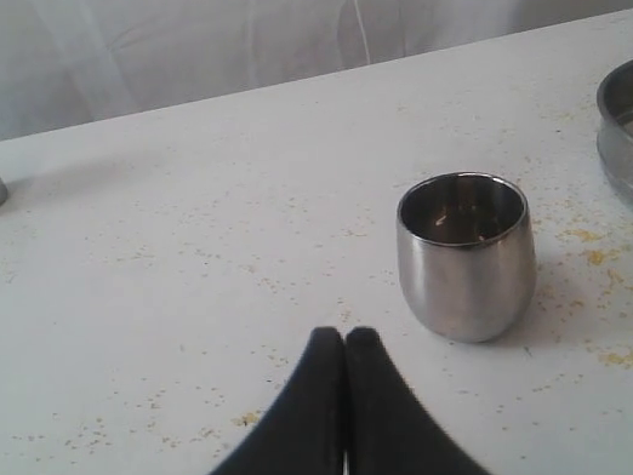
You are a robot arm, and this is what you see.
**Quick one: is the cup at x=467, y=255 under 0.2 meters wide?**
Yes.

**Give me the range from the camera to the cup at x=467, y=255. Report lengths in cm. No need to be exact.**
About 28 centimeters from the camera.

